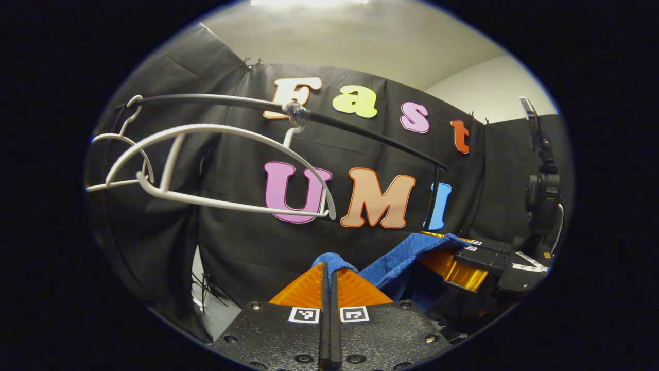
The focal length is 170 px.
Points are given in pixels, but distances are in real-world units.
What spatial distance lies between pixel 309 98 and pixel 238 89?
0.489 m

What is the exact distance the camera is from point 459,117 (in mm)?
682

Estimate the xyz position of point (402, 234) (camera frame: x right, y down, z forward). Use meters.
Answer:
(0.338, 0.241, 0.679)

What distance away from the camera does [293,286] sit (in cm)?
9.3

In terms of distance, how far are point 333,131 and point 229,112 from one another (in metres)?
0.604

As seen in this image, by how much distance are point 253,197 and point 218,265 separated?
1.699 ft

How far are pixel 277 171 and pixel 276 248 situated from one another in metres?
0.389

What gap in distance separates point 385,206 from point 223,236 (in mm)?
787

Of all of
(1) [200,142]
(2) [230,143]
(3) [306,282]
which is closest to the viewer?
(3) [306,282]

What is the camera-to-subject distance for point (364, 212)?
0.657 m

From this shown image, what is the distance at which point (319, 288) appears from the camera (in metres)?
0.093

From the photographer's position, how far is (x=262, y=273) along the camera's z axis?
26.26 inches

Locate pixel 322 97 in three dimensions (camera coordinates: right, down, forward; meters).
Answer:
(-0.032, -0.512, 0.702)

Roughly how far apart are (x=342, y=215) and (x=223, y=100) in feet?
1.960

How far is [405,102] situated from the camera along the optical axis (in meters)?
0.684

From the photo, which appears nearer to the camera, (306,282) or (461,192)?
(306,282)

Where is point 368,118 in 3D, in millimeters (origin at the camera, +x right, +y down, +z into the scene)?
(184, -363, 683)

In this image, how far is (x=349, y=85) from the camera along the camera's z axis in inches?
27.55

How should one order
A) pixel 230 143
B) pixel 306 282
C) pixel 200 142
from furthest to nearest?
pixel 230 143 → pixel 200 142 → pixel 306 282

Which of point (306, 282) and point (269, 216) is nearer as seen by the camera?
point (306, 282)

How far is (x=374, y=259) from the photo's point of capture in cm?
67.2

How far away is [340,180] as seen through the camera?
0.668 meters

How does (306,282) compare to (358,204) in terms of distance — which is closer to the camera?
(306,282)
